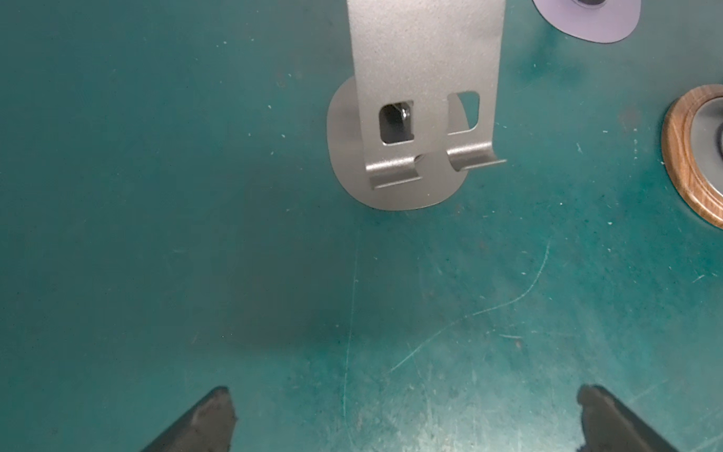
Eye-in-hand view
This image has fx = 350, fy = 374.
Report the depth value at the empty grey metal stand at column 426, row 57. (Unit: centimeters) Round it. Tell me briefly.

About 13 cm.

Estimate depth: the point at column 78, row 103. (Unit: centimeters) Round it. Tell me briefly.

It's roughly 20 cm from the lens.

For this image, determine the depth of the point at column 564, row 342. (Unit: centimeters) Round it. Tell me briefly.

I'd estimate 18 cm.

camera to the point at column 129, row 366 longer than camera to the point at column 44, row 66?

no

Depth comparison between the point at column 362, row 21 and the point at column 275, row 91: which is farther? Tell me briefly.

My answer is the point at column 275, row 91.

